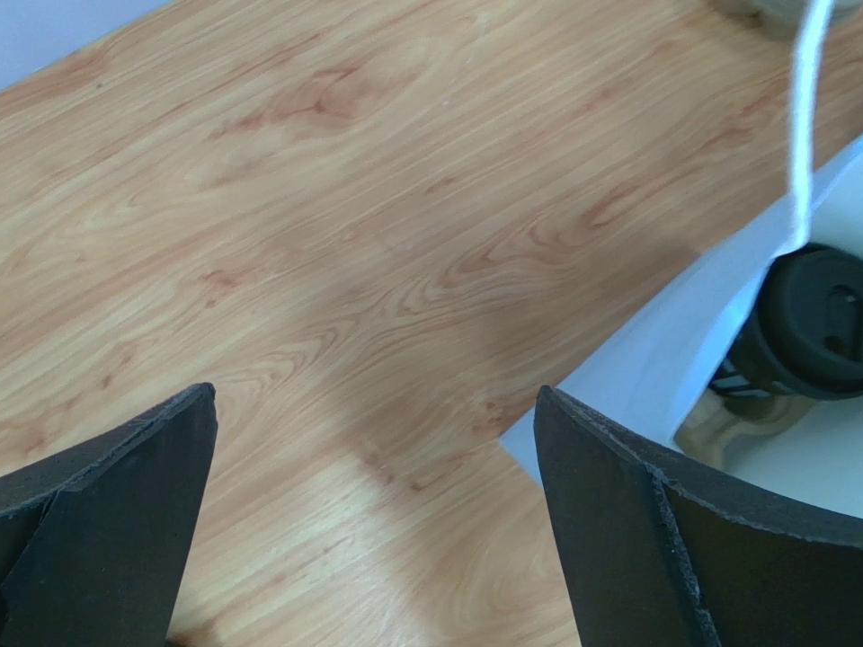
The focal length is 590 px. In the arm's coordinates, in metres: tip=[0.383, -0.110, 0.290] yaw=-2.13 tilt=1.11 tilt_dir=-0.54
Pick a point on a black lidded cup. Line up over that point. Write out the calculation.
Black lidded cup: pixel (827, 323)
Going straight down, the gripper lands at: (397, 443)
Offset right in the picture ~ 0.231 m
Offset up in the picture ~ 0.059 m
Picture right, in the arm's axes = (cos(yaw), sin(yaw)) = (cos(-2.13), sin(-2.13)) = (-0.531, -0.848)
Picture up, in the arm's axes = (-sin(yaw), cos(yaw)) = (0.848, -0.531)
Move = offset right * picture right + offset up * picture up = 0.231 * (-0.531, -0.848) + 0.059 * (0.848, -0.531) = (-0.073, -0.227) m
Target = tip + move = (0.383, -0.110) + (-0.073, -0.227) = (0.310, -0.337) m
Length of the move = sqrt((-0.073)**2 + (-0.227)**2) = 0.238 m
Lined up before the move (within 0.02 m)? 0.238 >= 0.02, so no
